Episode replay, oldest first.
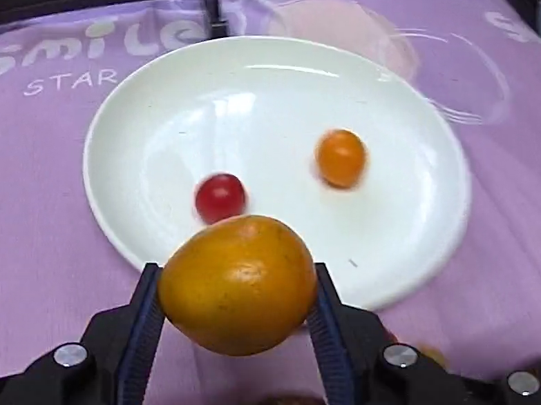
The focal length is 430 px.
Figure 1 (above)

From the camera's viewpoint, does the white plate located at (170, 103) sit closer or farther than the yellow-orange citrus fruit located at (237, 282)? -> farther
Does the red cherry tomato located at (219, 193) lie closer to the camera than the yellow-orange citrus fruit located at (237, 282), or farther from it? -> farther
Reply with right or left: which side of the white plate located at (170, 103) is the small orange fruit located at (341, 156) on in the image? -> right
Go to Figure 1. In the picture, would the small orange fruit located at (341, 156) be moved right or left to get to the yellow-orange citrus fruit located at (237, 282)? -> left
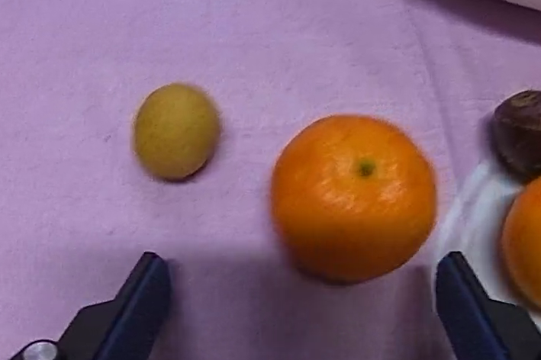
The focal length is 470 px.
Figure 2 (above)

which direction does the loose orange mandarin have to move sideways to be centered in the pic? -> left
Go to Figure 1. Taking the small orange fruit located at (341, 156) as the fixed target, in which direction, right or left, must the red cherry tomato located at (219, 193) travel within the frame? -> right
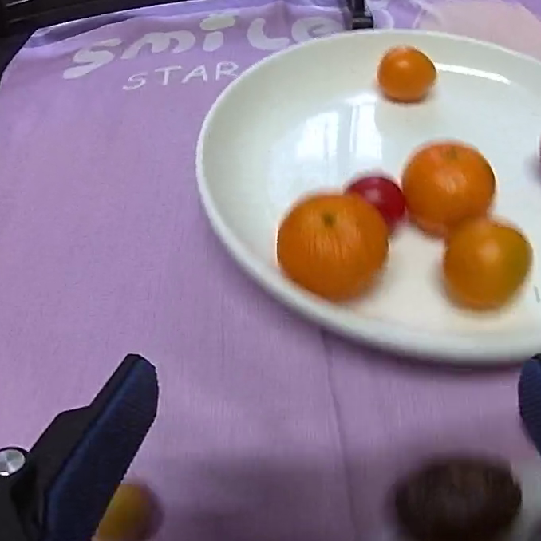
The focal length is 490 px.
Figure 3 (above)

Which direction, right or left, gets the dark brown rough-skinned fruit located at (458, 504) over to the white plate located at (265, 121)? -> left
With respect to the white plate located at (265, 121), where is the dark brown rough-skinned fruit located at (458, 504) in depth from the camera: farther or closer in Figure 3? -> closer
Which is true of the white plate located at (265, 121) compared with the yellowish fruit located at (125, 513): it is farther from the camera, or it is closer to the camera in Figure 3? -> farther
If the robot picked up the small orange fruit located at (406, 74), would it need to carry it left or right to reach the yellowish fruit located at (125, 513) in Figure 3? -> left
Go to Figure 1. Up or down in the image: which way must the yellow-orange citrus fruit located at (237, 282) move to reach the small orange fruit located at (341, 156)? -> up
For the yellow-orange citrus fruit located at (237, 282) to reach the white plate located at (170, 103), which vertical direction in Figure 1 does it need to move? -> up
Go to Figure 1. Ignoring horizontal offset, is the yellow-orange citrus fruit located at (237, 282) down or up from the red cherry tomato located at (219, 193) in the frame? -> down
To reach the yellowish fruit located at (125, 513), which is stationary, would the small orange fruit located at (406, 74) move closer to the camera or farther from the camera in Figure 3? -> closer
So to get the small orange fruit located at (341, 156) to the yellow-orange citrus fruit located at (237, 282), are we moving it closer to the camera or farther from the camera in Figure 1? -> closer
